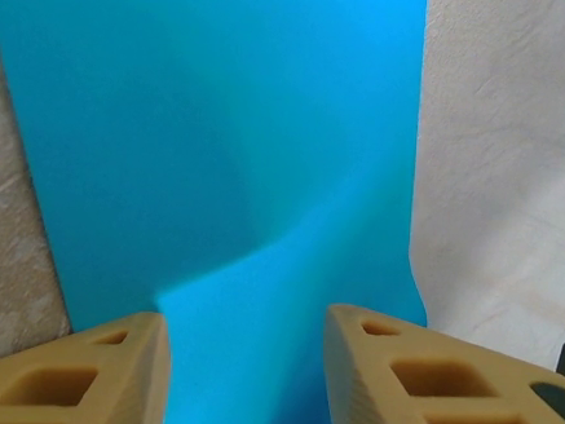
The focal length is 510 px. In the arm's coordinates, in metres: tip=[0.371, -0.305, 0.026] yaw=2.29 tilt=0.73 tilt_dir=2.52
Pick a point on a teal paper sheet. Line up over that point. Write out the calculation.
Teal paper sheet: at (216, 95)
Spot straight below the gripper: (211, 307)
Gap right in the image ≈ 0.001 m
Gap up in the image ≈ 0.043 m
Image right, in the arm's axes = (cos(yaw), sin(yaw)) = (cos(2.29), sin(2.29)) = (-0.659, 0.752)
Image up, in the arm's axes = (-sin(yaw), cos(yaw)) = (-0.752, -0.659)
Move = gap right × image right + gap up × image up = 0.001 × (-0.659, 0.752) + 0.043 × (-0.752, -0.659) = (-0.033, -0.028) m
New position = tip + move = (0.371, -0.305) + (-0.033, -0.028) = (0.338, -0.333) m
Length of the move = √((-0.033)² + (-0.028)²) = 0.043 m
Lined up to begin with (within 0.02 m)? 0.043 ≥ 0.02, so no
